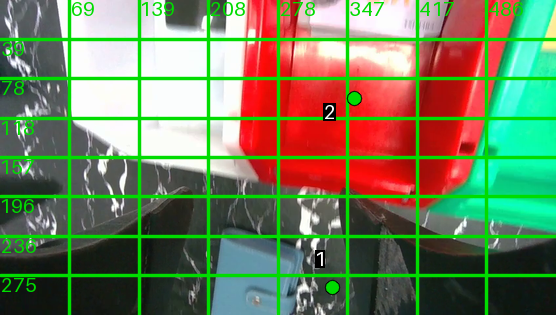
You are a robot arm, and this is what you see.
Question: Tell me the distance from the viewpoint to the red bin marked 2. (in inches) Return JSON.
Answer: {"answer_in": 8.5}

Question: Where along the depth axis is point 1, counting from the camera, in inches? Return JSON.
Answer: {"answer_in": 10.6}

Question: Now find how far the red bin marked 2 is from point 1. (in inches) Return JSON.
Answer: {"answer_in": 6.9}

